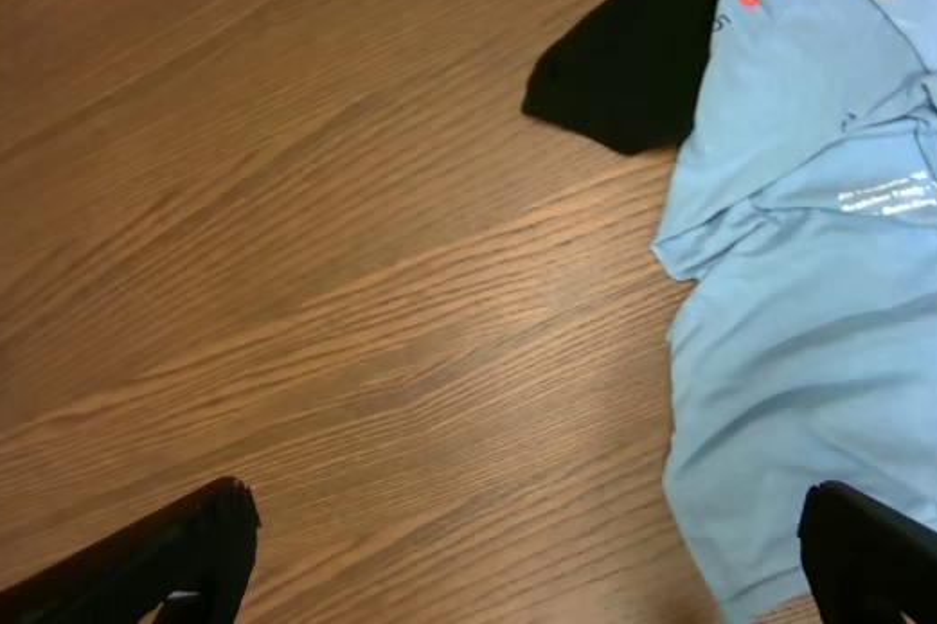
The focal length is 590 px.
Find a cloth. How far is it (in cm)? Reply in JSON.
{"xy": [614, 83], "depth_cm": 36.3}
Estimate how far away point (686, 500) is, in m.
0.35
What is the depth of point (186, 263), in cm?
42.7
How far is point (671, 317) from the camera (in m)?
0.36
